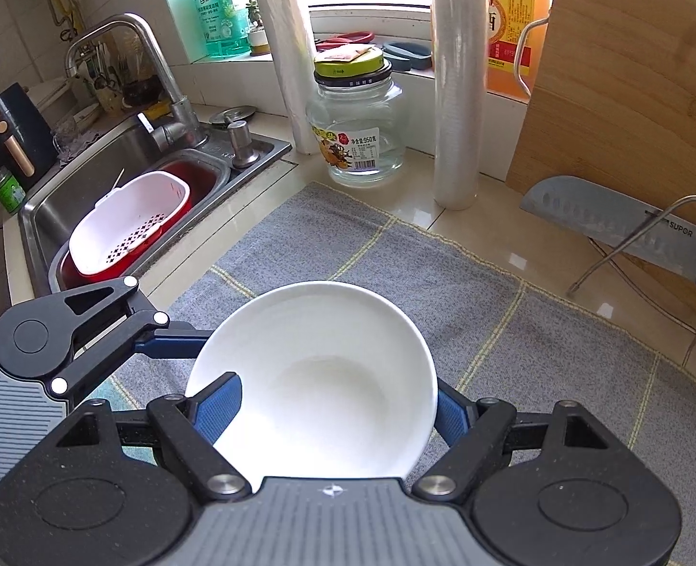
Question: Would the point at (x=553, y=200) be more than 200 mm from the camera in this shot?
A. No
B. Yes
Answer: B.

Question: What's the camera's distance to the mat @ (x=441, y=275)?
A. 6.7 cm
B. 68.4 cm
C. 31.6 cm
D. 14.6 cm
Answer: C.

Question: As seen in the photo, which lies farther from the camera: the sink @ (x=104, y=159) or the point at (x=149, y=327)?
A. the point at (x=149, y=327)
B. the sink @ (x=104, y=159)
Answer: B.

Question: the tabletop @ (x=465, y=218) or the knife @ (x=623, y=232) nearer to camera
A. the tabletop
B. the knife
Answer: B.

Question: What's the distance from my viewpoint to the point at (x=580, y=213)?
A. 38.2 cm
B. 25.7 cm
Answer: B.

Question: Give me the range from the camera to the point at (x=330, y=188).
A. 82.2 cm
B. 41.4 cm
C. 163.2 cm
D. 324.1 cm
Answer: B.

